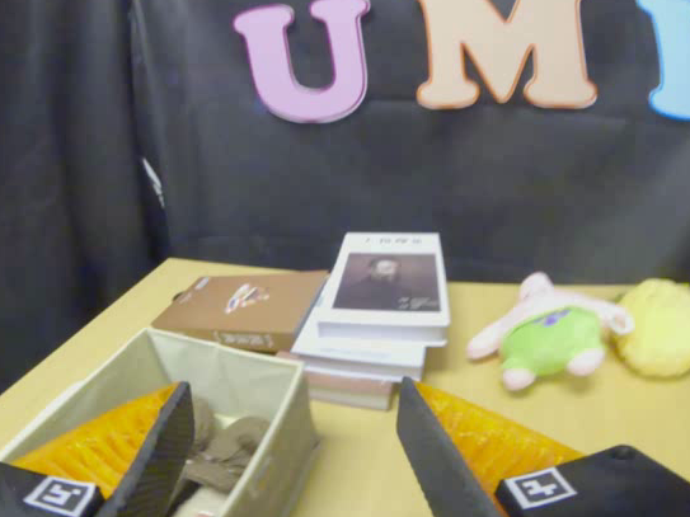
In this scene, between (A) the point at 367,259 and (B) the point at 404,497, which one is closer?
(B) the point at 404,497

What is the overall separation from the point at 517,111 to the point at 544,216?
0.838 ft

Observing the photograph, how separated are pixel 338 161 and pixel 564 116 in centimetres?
50.8

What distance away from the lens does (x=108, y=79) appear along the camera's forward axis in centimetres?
78.5

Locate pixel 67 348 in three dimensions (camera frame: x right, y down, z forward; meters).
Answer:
(-0.518, 0.209, 0.650)

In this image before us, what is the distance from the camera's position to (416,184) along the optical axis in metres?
0.882

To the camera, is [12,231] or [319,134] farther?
[319,134]

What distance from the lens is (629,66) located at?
0.589 metres

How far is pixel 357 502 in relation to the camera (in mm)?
380

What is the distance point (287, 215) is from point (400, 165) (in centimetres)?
31.9

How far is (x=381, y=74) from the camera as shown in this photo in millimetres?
777

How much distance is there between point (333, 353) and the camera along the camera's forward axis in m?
0.510

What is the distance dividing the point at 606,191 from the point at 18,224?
1.186 meters

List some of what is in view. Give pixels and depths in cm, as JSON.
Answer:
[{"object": "open beige fabric storage box", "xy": [253, 471], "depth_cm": 27.1}, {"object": "yellow worktop", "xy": [619, 418], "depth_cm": 42.1}, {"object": "books", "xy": [381, 299], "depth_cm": 56.1}]

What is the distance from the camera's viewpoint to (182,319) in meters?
0.649

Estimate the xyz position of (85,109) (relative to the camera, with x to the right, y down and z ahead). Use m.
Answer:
(-0.579, -0.381, 0.751)

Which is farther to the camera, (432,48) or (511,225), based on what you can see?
(511,225)

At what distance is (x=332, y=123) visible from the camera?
0.873 metres
